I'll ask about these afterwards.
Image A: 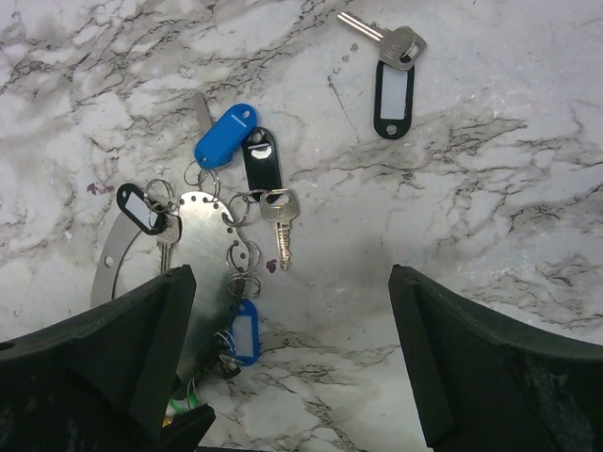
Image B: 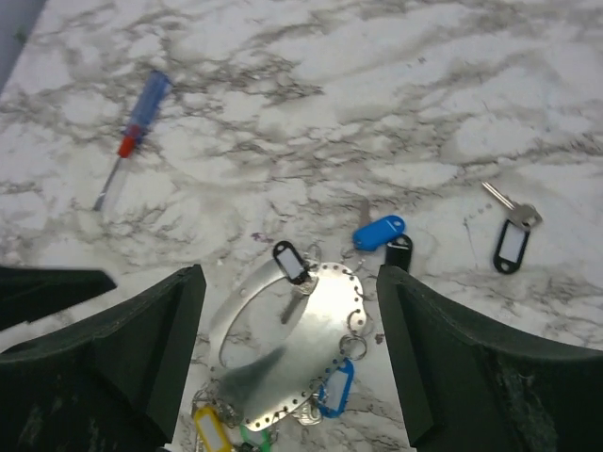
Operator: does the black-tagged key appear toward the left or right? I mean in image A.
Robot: Left
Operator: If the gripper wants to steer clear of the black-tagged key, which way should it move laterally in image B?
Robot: Left
